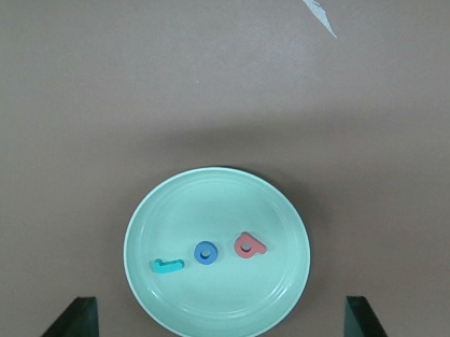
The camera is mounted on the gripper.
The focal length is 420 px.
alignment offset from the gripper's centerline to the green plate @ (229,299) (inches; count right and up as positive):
-0.5, -5.4
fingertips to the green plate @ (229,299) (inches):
12.9
